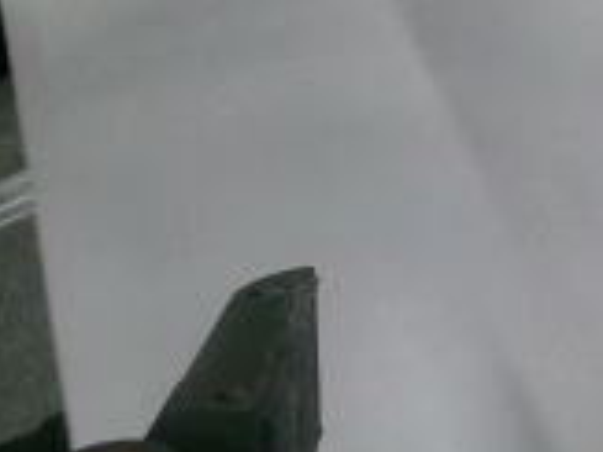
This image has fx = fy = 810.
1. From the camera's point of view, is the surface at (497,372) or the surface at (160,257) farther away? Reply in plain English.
I think the surface at (160,257).
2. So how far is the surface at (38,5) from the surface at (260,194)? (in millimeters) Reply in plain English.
My estimate is 135 millimetres.
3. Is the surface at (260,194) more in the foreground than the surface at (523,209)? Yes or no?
No.
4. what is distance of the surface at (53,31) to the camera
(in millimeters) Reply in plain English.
The depth is 290 millimetres.
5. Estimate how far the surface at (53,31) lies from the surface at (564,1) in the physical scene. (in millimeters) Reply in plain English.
They're about 170 millimetres apart.
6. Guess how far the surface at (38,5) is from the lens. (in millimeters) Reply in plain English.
The depth is 302 millimetres.
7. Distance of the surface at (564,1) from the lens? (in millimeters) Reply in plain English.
Estimated at 218 millimetres.
